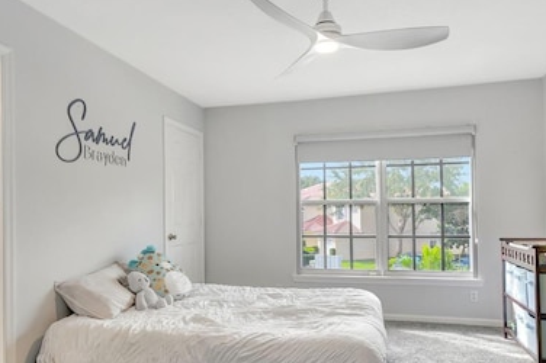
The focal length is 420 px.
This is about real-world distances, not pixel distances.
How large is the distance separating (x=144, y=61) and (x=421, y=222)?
325cm

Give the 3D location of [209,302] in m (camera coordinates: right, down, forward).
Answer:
(-0.49, 0.94, 3.18)

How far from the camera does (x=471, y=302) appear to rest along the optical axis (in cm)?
431

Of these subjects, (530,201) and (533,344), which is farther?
(530,201)

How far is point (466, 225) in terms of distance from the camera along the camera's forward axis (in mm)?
4483

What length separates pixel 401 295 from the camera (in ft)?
14.8

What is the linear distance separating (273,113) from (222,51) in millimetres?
1681

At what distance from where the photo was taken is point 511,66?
12.8ft

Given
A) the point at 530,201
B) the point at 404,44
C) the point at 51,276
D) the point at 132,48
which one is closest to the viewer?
the point at 404,44

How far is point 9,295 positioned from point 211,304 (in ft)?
4.31

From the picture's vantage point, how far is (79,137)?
3.13 meters

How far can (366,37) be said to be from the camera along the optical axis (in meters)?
2.29

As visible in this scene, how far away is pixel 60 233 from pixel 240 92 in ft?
8.04

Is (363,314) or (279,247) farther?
(279,247)

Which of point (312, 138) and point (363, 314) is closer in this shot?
point (363, 314)

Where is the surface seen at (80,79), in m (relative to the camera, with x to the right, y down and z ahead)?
(-1.42, -0.75, 3.18)

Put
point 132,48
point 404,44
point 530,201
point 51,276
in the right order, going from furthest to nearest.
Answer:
1. point 530,201
2. point 132,48
3. point 51,276
4. point 404,44

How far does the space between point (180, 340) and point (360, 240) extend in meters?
2.90

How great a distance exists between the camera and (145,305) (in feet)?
9.84

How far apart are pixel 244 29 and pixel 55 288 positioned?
2206mm

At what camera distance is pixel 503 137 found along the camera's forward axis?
4.35 metres

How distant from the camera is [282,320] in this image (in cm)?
269

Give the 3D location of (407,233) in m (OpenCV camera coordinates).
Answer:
(1.49, 0.58, 4.64)
